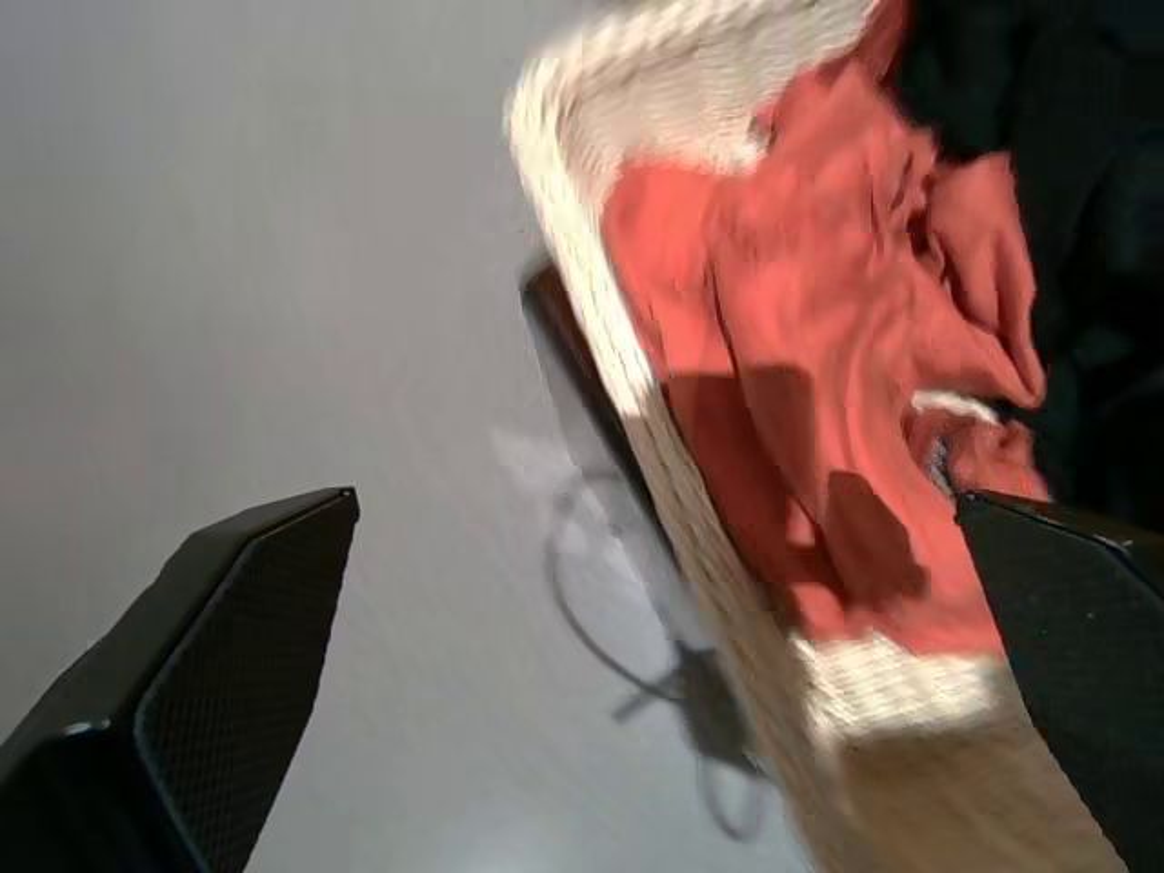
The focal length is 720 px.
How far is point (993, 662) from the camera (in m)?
0.26
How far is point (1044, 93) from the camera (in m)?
0.24
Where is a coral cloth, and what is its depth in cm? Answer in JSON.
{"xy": [903, 291], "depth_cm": 25.4}
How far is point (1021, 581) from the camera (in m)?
0.09
